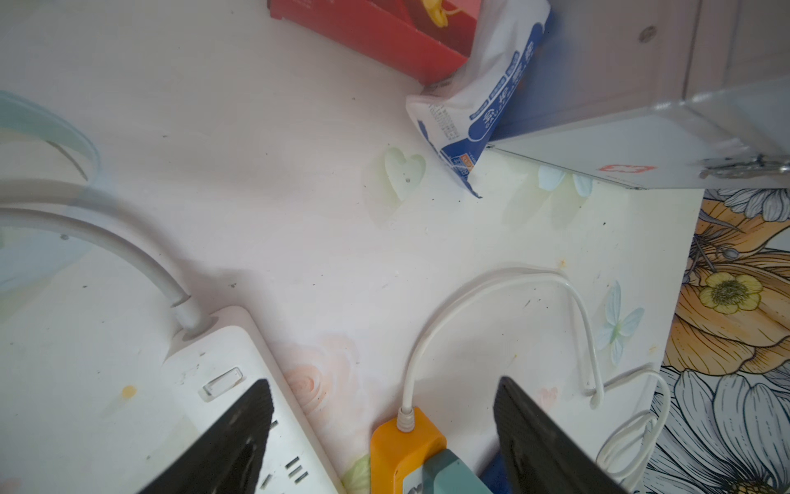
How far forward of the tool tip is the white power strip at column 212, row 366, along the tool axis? 3.5 centimeters.
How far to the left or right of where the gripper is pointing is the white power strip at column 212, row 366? Left by 8.7 centimeters.
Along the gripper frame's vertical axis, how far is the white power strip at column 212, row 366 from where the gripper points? Down by 2.8 centimeters.
